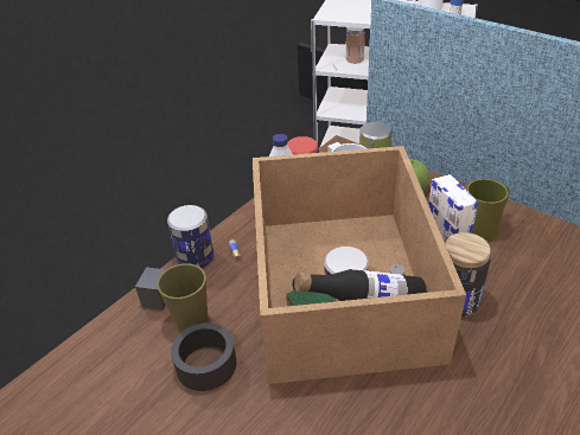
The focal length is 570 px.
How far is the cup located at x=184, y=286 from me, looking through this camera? Roughly 100.6 centimeters from the viewpoint.
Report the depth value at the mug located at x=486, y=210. It's 108.2 centimeters away.
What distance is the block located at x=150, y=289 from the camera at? Approximately 101.4 centimeters.
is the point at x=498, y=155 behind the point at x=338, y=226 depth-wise Yes
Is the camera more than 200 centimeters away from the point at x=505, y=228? No
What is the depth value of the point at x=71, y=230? Estimated at 243.7 centimeters.
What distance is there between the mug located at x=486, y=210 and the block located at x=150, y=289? They're about 64.9 centimeters apart.
